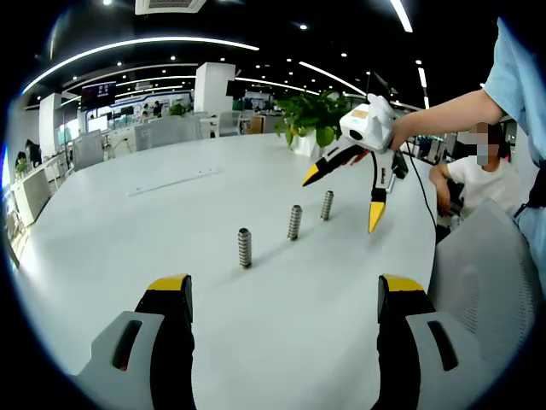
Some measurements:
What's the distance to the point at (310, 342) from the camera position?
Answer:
About 13.7 cm.
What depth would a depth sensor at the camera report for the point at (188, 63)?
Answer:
About 399.5 cm.
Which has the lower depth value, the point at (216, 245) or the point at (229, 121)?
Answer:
The point at (216, 245).
